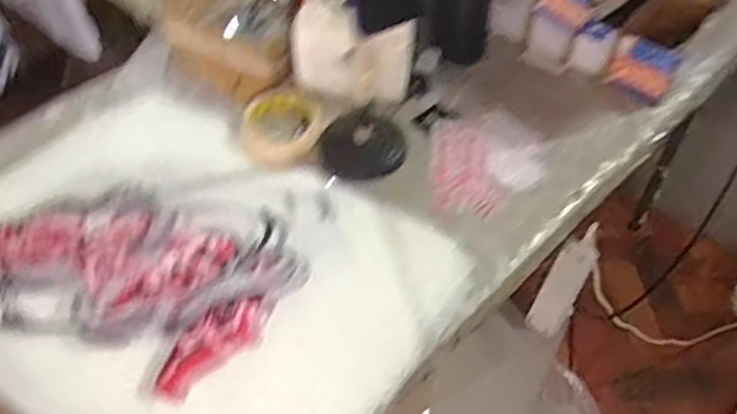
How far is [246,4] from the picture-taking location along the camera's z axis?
3.301ft

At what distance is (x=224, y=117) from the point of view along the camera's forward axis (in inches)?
37.21

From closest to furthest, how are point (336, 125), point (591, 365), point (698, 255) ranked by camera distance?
point (336, 125) → point (591, 365) → point (698, 255)

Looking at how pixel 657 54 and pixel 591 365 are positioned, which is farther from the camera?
pixel 591 365

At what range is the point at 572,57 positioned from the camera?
99.3 cm

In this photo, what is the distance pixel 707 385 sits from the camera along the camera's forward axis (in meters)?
1.49

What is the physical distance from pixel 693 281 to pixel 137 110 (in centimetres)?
137.0

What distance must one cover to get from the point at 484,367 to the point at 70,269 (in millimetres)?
692

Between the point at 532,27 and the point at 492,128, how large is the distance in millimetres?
183

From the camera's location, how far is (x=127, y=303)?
2.401ft

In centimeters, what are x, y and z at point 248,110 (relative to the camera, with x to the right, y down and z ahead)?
(-15.7, -12.6, 90.8)

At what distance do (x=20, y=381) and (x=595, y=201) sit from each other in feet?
2.19

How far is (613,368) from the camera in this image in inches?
58.83

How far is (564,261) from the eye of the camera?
915 millimetres

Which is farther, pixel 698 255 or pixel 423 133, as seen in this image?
pixel 698 255

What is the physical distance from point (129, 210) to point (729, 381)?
50.88 inches

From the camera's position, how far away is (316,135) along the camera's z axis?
88.8 cm

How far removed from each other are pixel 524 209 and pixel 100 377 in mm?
497

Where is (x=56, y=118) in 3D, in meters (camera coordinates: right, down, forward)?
(-0.429, -0.122, 0.953)

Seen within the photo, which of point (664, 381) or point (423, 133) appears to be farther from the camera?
point (664, 381)

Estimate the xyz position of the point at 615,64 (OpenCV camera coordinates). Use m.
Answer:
(0.342, -0.197, 0.959)

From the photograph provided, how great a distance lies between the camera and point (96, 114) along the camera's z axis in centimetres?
94.5

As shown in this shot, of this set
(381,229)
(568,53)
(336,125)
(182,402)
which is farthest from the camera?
(568,53)
